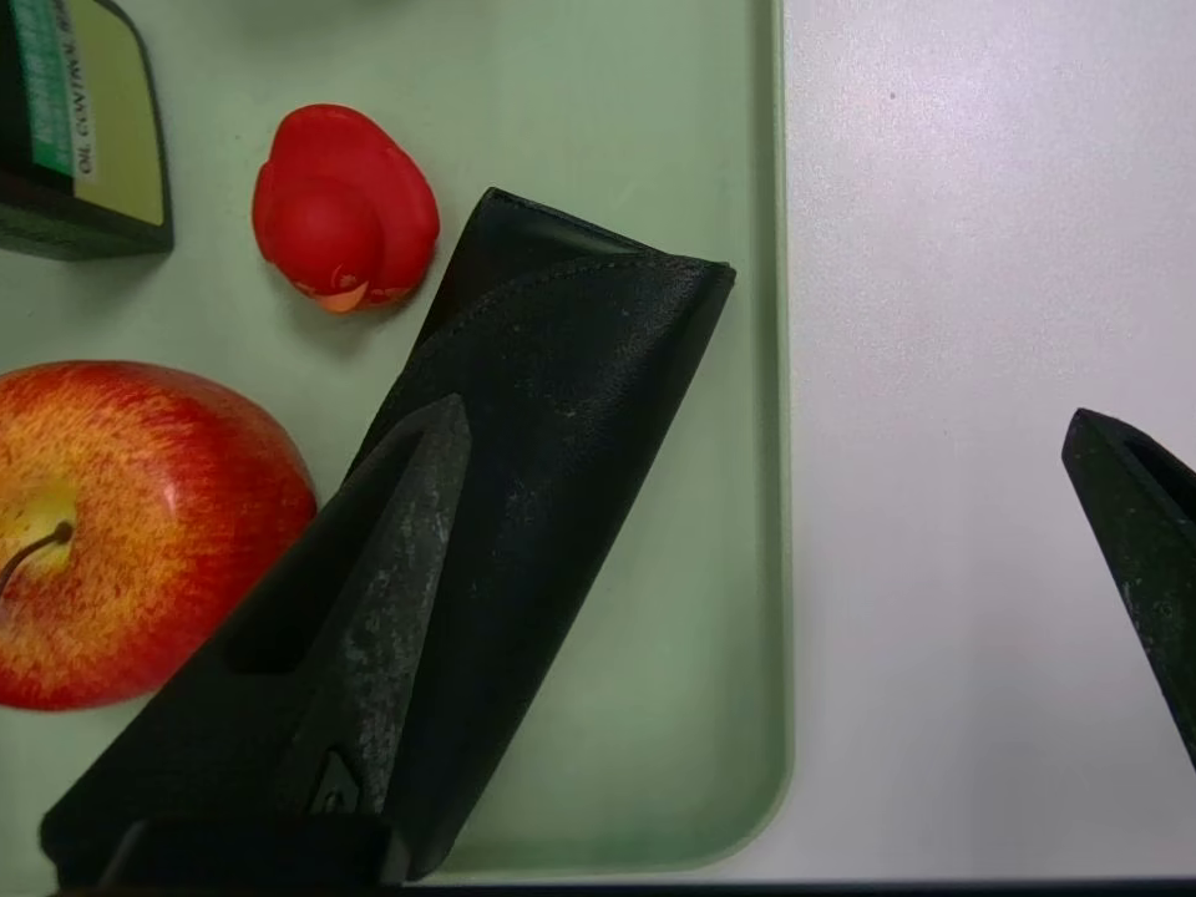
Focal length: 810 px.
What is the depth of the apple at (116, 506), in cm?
17.3
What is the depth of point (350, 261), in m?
0.190
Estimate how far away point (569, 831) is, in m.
0.239
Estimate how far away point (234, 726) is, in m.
0.068
